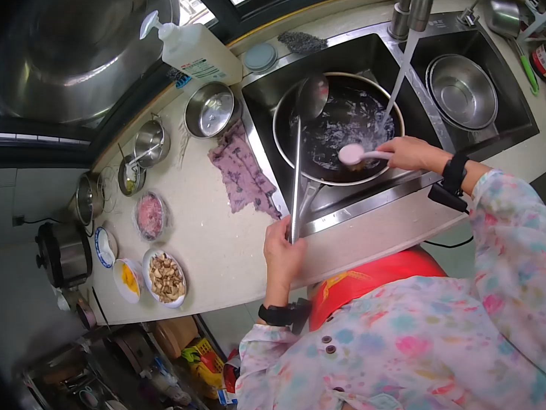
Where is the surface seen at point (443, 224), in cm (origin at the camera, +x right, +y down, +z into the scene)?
(34.4, 3.9, 37.2)

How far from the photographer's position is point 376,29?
380 mm

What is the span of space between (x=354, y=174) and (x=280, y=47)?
37.3 cm

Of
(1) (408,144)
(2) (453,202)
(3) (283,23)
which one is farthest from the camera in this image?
(3) (283,23)

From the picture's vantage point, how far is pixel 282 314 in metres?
0.373

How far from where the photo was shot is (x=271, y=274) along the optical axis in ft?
1.264

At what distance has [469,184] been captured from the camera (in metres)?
0.233

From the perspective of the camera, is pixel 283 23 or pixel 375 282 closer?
pixel 375 282

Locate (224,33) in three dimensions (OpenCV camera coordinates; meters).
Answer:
(-0.135, -0.406, 0.430)

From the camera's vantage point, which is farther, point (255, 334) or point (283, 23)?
point (283, 23)

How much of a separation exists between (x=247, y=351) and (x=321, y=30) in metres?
0.693

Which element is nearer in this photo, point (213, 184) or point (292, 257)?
point (292, 257)

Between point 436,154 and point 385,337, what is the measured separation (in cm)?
26.6

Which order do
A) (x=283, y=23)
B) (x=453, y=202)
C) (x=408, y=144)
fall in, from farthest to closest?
(x=283, y=23)
(x=408, y=144)
(x=453, y=202)

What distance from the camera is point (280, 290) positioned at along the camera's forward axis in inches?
14.60

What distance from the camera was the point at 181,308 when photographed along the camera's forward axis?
59.5cm

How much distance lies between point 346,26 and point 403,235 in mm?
502

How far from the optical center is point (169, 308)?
600 mm

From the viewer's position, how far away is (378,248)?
0.422 metres

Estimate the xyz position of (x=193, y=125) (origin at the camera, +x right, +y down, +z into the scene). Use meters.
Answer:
(-0.195, -0.188, 0.505)

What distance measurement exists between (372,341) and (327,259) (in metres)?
0.270

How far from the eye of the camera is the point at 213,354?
1416 millimetres

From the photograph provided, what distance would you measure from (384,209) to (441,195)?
0.133m
